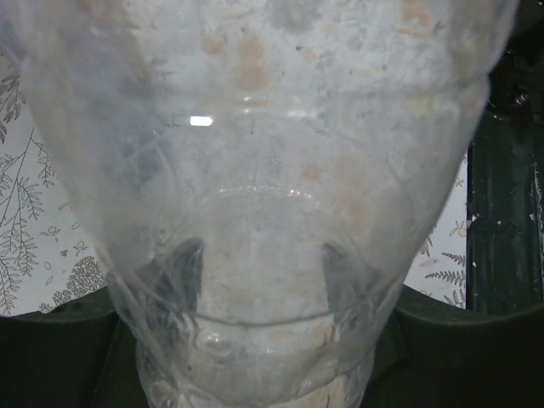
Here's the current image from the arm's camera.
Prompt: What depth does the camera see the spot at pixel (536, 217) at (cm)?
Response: It's about 31.4 centimetres away.

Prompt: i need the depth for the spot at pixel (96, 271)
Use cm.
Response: Its depth is about 27.0 centimetres.

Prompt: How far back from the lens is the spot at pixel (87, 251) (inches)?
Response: The spot at pixel (87, 251) sits about 10.8 inches away.

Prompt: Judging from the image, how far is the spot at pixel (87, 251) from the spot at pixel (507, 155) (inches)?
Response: Best guess: 16.1 inches.

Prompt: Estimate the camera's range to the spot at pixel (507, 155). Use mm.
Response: 337 millimetres, roughly.

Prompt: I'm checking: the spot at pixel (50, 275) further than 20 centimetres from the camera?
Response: Yes.

